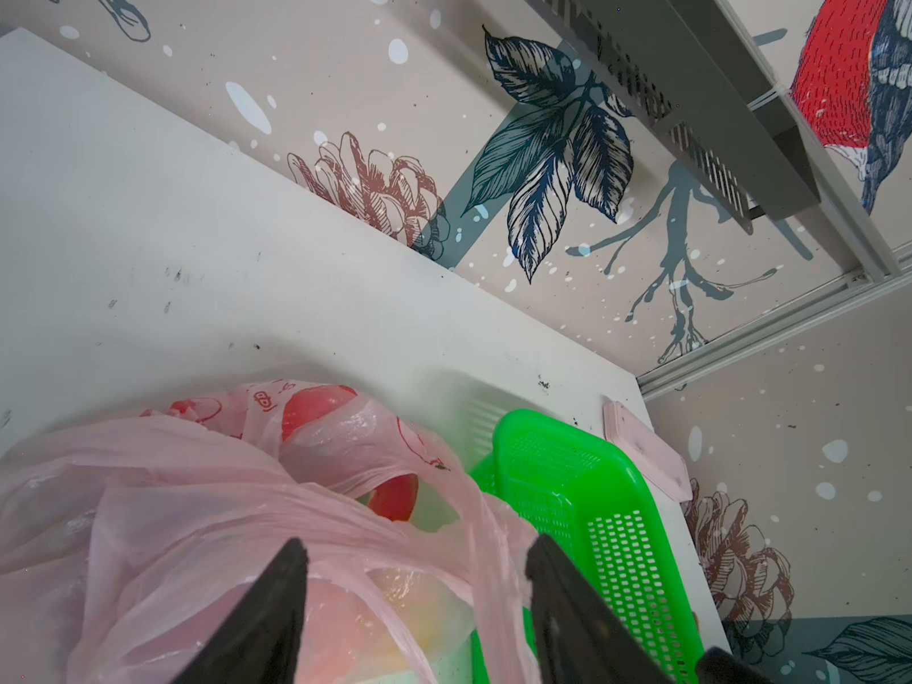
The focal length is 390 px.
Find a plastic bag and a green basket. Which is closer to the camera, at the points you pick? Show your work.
Plastic bag: at (131, 518), depth: about 19.3 cm
Green basket: at (565, 478), depth: about 51.1 cm
Comparison: 19.3 < 51.1
Answer: plastic bag
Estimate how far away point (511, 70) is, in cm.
45.9
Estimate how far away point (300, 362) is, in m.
0.408
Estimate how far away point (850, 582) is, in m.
0.553
